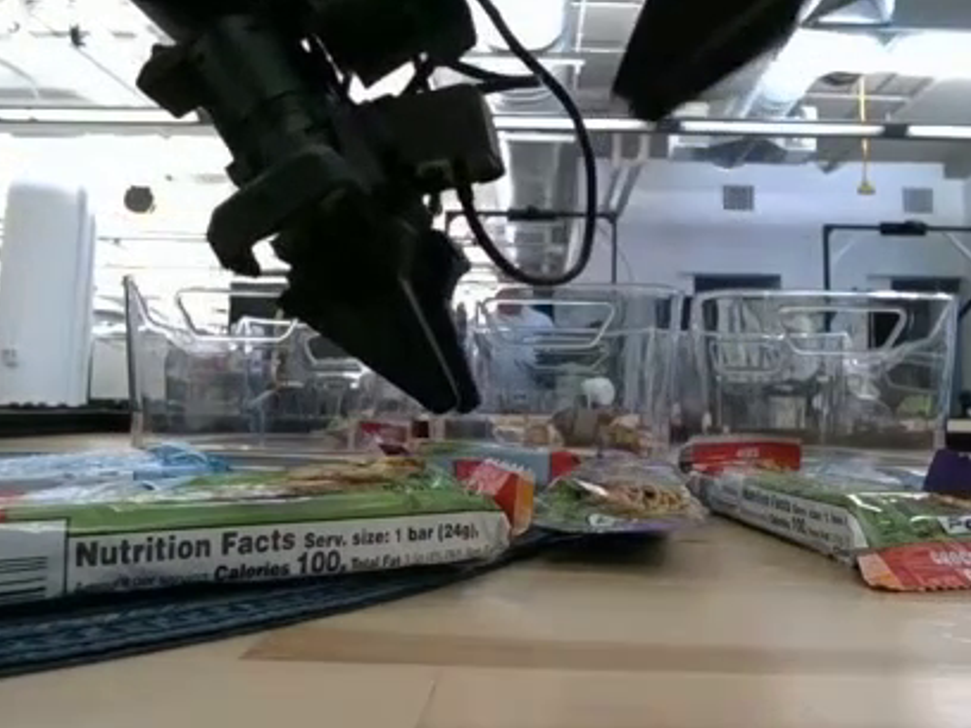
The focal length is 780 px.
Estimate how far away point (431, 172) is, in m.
0.352
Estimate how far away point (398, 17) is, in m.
0.354
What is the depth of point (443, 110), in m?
0.333
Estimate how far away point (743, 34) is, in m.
0.361
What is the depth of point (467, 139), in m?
0.330
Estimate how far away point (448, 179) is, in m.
0.366
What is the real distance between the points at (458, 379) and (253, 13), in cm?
19.1
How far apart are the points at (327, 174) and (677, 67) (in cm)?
14.3
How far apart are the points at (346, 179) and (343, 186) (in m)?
0.004
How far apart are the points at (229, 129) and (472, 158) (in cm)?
11.0
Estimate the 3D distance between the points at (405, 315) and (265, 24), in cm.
15.6
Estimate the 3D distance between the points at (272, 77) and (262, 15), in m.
0.035
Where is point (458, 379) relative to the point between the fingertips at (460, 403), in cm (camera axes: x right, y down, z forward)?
-0.3, -0.9, 2.3
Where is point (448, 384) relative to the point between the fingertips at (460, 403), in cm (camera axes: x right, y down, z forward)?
-0.2, -1.0, -2.6
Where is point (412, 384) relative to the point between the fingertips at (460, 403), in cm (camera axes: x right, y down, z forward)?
-1.7, -1.0, -2.6
